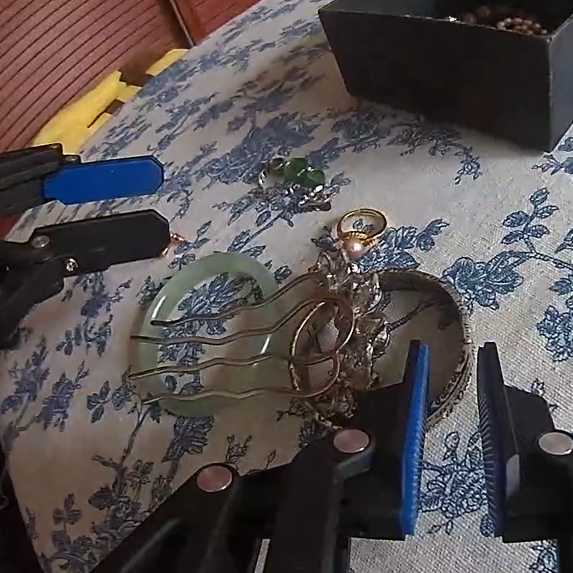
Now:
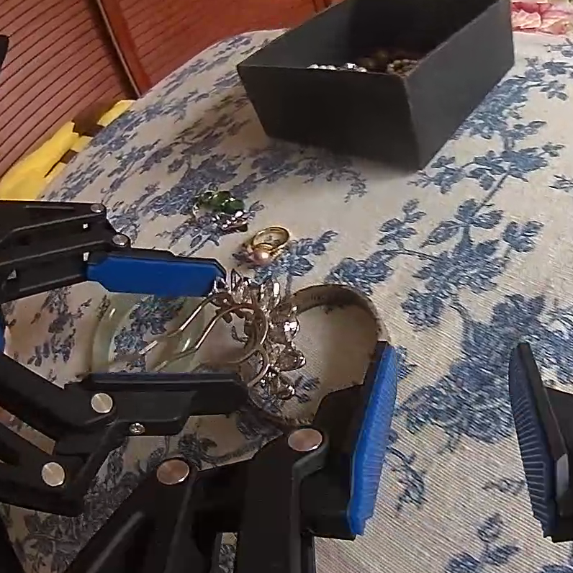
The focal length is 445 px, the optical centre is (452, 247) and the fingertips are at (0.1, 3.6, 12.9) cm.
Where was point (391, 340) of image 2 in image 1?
[523, 369]
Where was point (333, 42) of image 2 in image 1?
out of view
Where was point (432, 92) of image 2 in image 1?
[571, 60]
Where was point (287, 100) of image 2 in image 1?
[380, 53]
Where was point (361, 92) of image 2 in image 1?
[482, 51]
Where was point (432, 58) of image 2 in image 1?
out of view
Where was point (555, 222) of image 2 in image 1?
out of view
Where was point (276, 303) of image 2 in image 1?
[370, 308]
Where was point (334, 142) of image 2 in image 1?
[437, 109]
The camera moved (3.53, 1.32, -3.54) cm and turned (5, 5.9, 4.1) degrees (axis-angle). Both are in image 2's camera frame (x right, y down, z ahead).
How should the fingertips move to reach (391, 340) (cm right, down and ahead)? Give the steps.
In image 1: (523, 369)
Lens distortion: small
Without the rotation = (523, 369) rotated by (-5, -5.9, -4.1) degrees = (488, 406)
Disparity in x = 488 - 391 = 97 px
Pixels from centre = 488 - 452 = 36 px
Depth = (focal length · move right - pixels from centre · move ahead) / disparity = (445 · 3.53 - 36 · (-3.54)) / 97 = (1570.85 - (-127.44)) / 97 = 1698.29 / 97 = 17.5 cm
Right of the camera = (x - centre x) · depth / focal length = (391 - 452) · 17.5 / 445 = -2.4 cm
Down from the camera = (y - centre y) · depth / focal length = (340 - 247) · 17.5 / 445 = 3.7 cm
From the fingertips = (right, down, depth) - fingertips = (-2.4, 3.7, 17.5) - (0.1, 3.6, 12.9) = (-2.5, 0.1, 4.6) cm
Between the fingers? no
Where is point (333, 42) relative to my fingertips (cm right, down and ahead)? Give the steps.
In image 1: out of view, so can't triangulate
Depth by eye ≈ 29.4 cm
Right of the camera ≈ -8.7 cm
Down from the camera ≈ -15.1 cm
From the fingertips = (right, down, depth) - fingertips = (-8.7, -15.1, 29.4) - (0.1, 3.6, 12.9) = (-8.8, -18.7, 16.5) cm
Between the fingers? no
